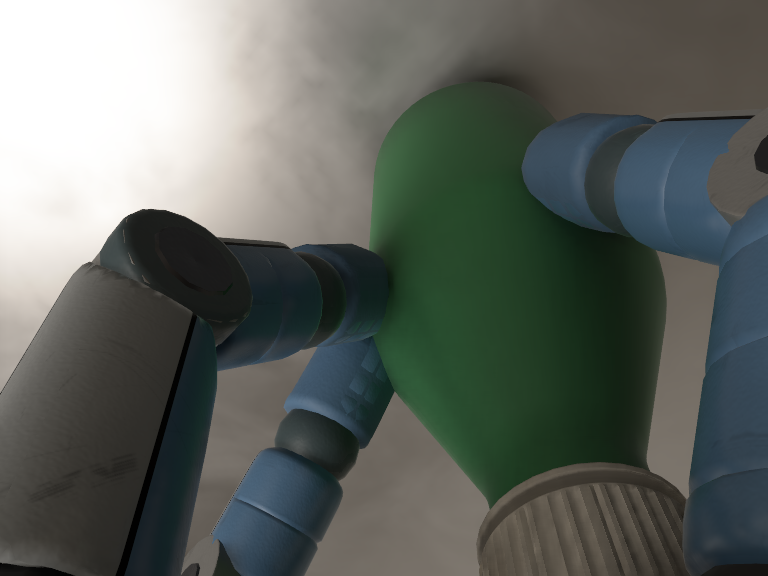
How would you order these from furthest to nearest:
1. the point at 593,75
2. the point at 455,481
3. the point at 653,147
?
1. the point at 455,481
2. the point at 593,75
3. the point at 653,147

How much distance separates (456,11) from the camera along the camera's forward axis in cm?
22.2

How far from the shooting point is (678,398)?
0.307 m

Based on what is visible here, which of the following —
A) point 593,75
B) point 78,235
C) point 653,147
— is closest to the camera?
point 653,147

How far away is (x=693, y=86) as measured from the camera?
9.22 inches

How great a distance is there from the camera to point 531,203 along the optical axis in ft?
0.427

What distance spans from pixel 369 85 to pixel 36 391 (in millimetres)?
192

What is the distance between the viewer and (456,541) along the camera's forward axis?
1.176 feet

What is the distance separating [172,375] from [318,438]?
70 mm

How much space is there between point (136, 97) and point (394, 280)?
151 millimetres

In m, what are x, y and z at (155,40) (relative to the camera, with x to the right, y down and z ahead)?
(-0.080, -0.086, 0.227)

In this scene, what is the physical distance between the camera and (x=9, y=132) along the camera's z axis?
0.244 metres

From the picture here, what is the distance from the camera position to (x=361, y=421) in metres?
0.144

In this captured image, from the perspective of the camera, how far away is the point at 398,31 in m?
0.225

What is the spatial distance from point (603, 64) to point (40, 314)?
25.1 centimetres

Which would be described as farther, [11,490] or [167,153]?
[167,153]

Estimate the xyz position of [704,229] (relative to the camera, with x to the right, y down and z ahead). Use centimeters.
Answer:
(4.2, -0.8, 8.5)

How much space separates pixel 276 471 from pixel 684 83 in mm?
198

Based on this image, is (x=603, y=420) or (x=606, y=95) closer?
(x=603, y=420)

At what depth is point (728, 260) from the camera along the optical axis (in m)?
0.074

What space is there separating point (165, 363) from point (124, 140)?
0.198 metres

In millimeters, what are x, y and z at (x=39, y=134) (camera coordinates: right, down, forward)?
(-129, -57, 244)

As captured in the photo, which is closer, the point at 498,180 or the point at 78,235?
the point at 498,180
